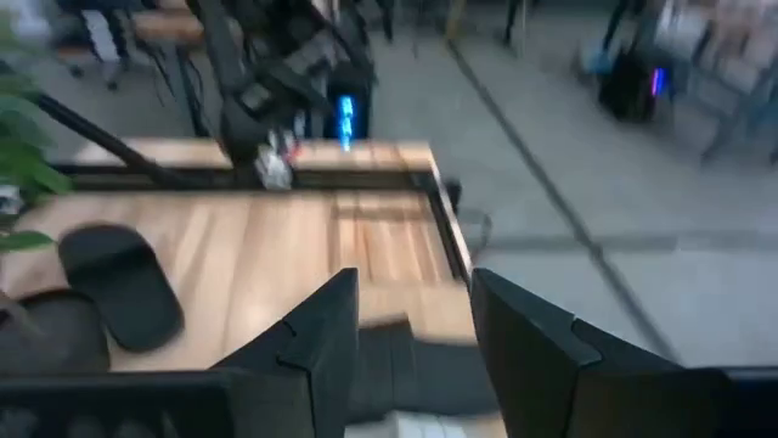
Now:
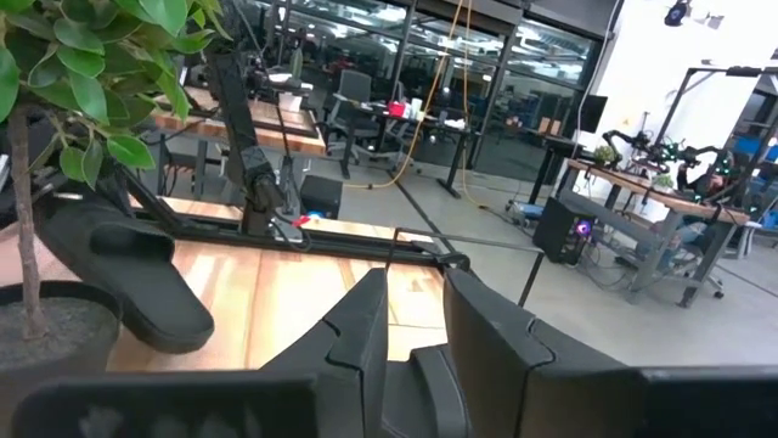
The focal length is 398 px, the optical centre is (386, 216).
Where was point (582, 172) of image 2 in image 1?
[669, 4]
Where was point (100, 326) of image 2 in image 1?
[90, 327]
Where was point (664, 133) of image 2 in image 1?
out of view
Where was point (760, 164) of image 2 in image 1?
out of view
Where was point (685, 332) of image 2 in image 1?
[766, 195]
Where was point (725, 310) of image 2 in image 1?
out of view
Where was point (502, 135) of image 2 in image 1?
out of view
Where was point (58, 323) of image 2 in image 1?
[59, 327]
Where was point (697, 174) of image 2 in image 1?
out of view
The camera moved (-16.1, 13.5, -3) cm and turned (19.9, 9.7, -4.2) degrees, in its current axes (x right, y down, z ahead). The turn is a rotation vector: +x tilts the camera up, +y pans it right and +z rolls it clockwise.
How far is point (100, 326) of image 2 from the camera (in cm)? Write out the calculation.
In image 1: (90, 327)
Lens distortion: small
Corrected for the turn = (90, 327) rotated by (-19.9, -9.7, 4.2) degrees = (-125, 504)
Parallax in x = -125 - 100 = -225 px
Pixels from centre = -125 - 386 = -511 px
Depth = (focal length * move right - pixels from centre * move ahead) / parallax = (398 * (-16.1) - (-511) * (-3)) / (-225) = (-6407.8 - 1533) / (-225) = -7940.8 / (-225) = 35.3 cm
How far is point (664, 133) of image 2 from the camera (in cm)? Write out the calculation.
In image 1: out of view, so can't triangulate
Estimated depth ~ 379.6 cm
